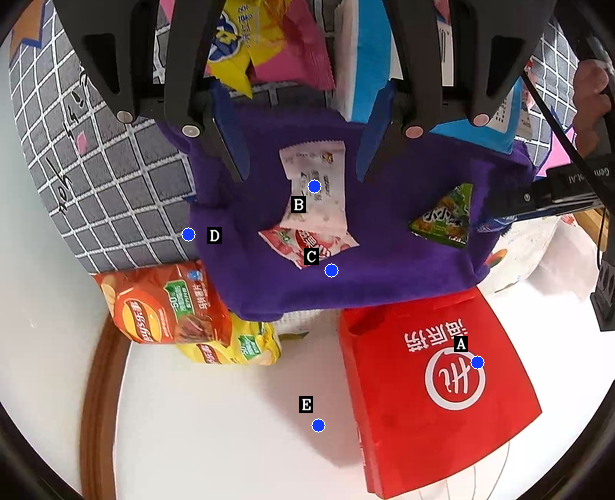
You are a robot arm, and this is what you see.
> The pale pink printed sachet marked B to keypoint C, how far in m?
0.127 meters
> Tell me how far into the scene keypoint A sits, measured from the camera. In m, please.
0.200 meters
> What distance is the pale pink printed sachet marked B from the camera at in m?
0.172 meters
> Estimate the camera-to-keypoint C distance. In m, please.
0.270 meters
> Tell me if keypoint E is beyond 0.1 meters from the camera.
yes
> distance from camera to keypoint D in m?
0.228 meters
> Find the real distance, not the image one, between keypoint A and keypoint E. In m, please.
0.243 meters
